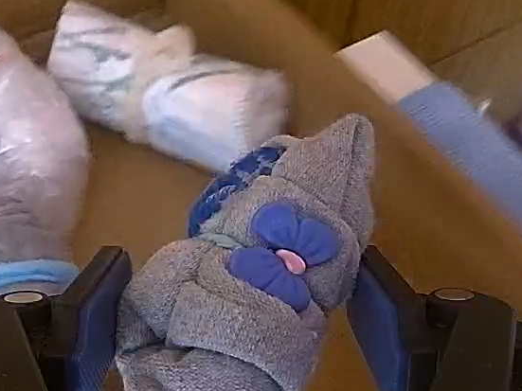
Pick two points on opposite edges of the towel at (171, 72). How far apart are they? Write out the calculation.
Physical size ~ 4.0 cm
Edge pixels: (143, 142), (189, 30)
Size in pixels = sqrt((189 - 143)**2 + (142 - 30)**2) = 121 px
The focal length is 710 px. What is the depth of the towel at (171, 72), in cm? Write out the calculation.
Distance from the camera = focal length * physical size / size in pixels = 710 * 4.0 / 121 = 23.5 cm
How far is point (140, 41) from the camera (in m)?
0.229
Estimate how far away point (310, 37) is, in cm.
21.8
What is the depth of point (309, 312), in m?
0.122
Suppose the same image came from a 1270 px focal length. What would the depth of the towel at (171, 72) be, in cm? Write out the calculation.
Distance from the camera = focal length * physical size / size in pixels = 1270 * 4.0 / 121 = 42.0 cm
